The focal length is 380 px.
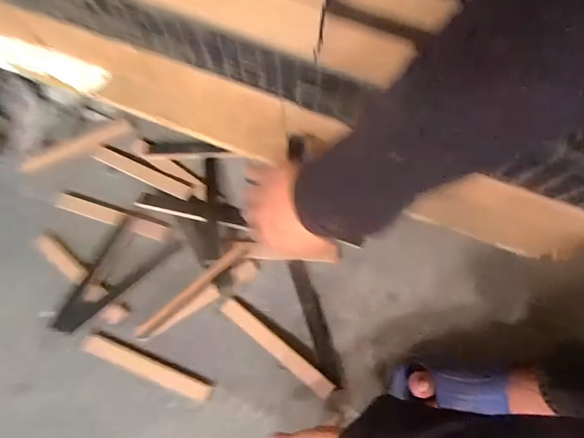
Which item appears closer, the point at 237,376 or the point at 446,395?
the point at 446,395

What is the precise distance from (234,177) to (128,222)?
167mm

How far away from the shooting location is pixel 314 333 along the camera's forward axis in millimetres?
515

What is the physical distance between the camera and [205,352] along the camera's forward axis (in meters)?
0.500

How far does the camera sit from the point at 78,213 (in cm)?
56.0

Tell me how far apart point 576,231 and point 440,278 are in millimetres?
178

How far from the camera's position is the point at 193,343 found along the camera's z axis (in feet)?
1.638

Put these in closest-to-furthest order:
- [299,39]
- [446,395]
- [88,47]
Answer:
[299,39] < [446,395] < [88,47]

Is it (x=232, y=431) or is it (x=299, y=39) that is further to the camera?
(x=232, y=431)

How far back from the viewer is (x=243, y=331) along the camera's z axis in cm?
50.9

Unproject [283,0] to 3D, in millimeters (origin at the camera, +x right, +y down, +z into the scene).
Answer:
(-6, -162, 283)

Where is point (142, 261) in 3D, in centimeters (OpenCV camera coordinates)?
(-21.1, 6.0, 53.8)

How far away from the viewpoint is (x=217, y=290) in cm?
51.3

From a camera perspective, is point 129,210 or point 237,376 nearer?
point 237,376

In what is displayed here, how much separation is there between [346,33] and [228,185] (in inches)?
12.95

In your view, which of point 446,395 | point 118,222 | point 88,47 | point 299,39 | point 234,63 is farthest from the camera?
point 118,222

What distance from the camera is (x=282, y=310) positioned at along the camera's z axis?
1.717ft

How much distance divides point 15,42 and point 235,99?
31.8 cm

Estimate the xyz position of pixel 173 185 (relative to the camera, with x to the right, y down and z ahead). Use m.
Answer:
(-0.175, -0.049, 0.567)

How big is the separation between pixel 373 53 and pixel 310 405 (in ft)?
1.340

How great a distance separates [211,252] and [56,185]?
0.259 metres

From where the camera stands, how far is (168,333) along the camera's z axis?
497 mm

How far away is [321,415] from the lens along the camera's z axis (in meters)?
0.473
